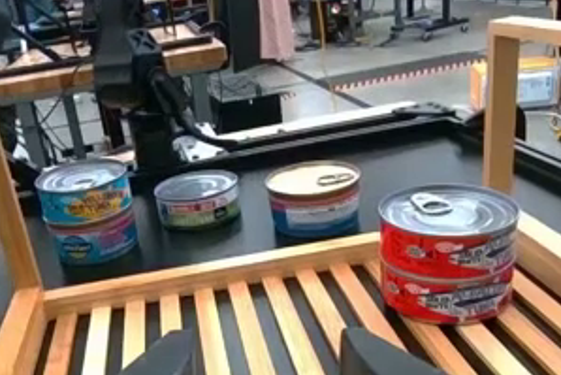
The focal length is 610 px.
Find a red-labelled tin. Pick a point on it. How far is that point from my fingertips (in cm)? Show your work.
Where the fingertips would meet: pixel (263, 359), depth ≈ 10.9 cm
Red-labelled tin: pixel (447, 255), depth ≈ 37.5 cm
Ahead = object depth - fingertip depth = 37.5 - 10.9 = 26.6 cm
Right of the fingertips ≈ 13.9 cm
Down from the fingertips ≈ -1.9 cm
Straight-line distance = sqrt(ahead^2 + right^2 + down^2) = sqrt(26.6^2 + 13.9^2 + (-1.9)^2) = 30.1 cm
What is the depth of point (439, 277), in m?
0.385
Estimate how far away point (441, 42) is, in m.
4.067
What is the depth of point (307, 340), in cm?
40.8
